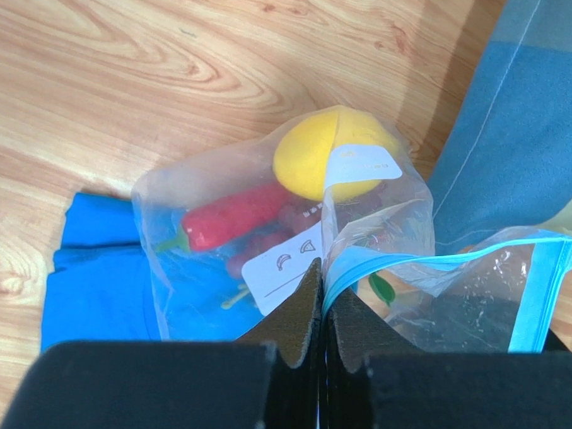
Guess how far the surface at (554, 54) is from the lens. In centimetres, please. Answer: It's about 25.6 centimetres away.
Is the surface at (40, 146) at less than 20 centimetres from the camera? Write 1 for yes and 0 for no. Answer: 0
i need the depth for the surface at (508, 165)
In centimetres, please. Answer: It's 27.7 centimetres away.
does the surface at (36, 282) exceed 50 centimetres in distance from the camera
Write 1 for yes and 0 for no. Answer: 0
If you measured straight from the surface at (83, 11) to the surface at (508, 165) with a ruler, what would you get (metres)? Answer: Approximately 0.325 metres.
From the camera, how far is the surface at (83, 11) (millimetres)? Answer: Roughly 309 millimetres.
